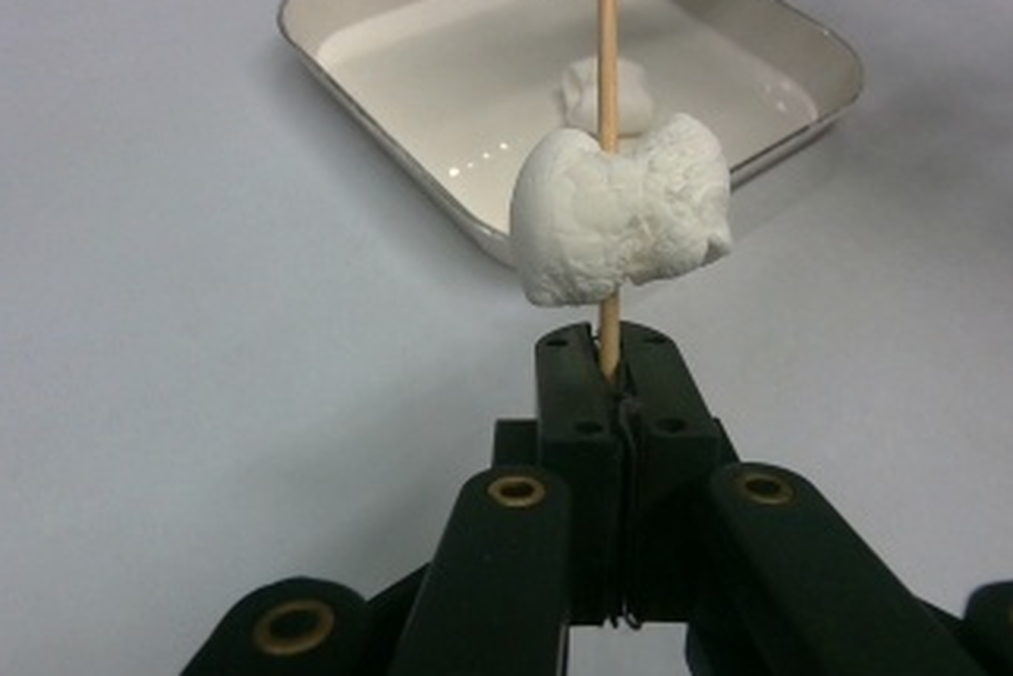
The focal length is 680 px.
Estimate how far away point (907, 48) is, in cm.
26.0
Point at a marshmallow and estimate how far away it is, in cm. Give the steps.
Position in the image: (621, 215)
Edge pixels: (512, 225), (727, 196)
Size in the image = √((727 − 512)² + (225 − 196)²) = 217 px
Real size ≈ 3.0 cm
Distance from the camera = focal length × real size / size in the image = 680 × 3.0 / 217 = 9.4 cm
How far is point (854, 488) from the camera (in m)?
0.157
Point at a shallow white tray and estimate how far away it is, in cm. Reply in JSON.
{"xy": [438, 55], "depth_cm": 23.5}
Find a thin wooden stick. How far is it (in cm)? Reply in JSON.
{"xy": [611, 306], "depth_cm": 10.0}
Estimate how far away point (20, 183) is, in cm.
19.2
